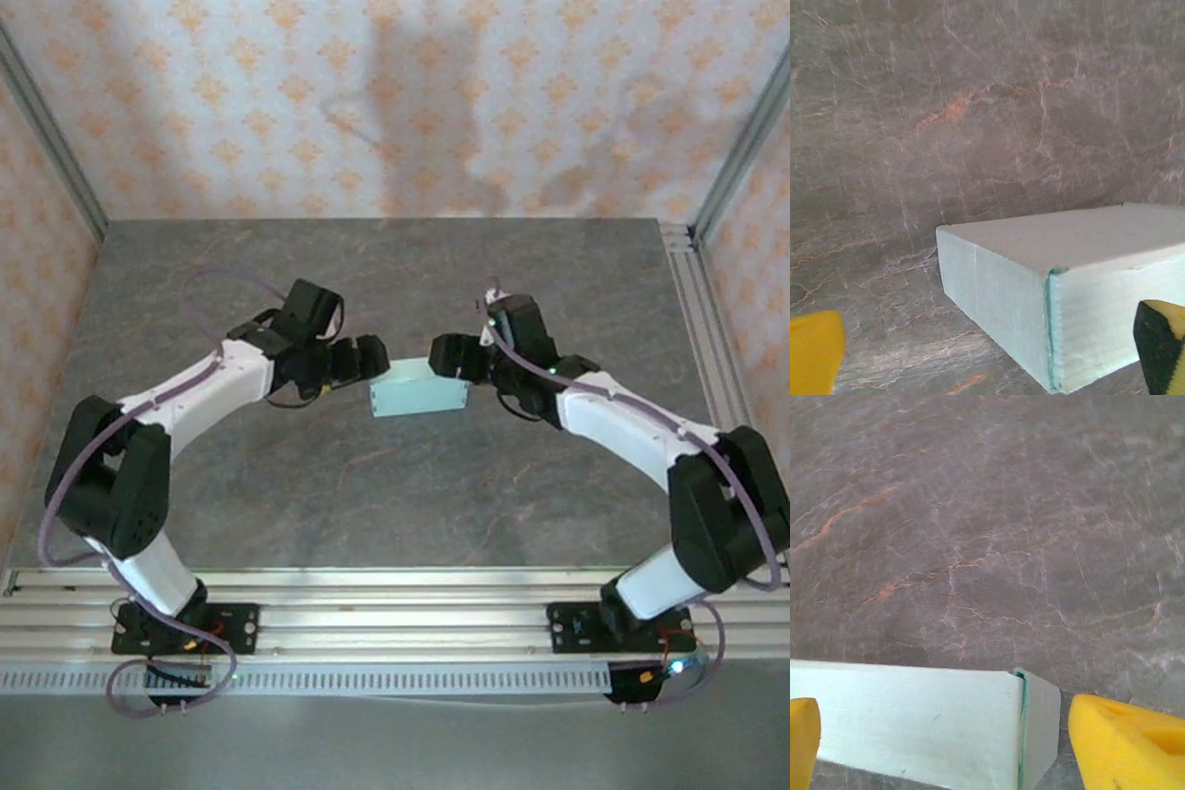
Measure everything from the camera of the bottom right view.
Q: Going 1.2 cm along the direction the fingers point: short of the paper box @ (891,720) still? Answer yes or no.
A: Yes
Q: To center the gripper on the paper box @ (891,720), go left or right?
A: Left, as far as I can tell.
